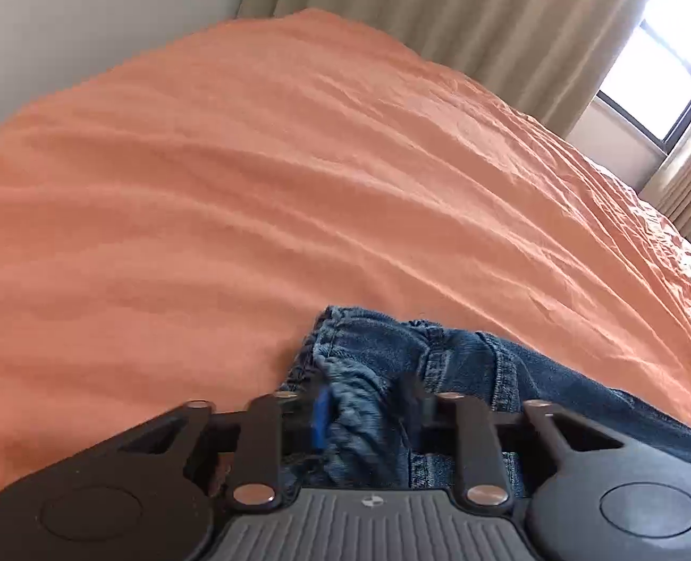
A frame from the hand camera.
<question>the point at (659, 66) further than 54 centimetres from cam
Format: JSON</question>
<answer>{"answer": true}</answer>
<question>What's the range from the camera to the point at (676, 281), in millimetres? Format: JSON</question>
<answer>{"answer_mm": 608}</answer>
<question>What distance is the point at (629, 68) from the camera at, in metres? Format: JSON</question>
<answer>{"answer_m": 1.259}</answer>
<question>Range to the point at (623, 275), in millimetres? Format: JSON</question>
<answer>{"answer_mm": 444}</answer>
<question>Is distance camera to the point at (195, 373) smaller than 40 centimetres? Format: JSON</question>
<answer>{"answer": true}</answer>
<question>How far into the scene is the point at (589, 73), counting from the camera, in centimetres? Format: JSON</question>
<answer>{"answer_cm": 117.7}</answer>
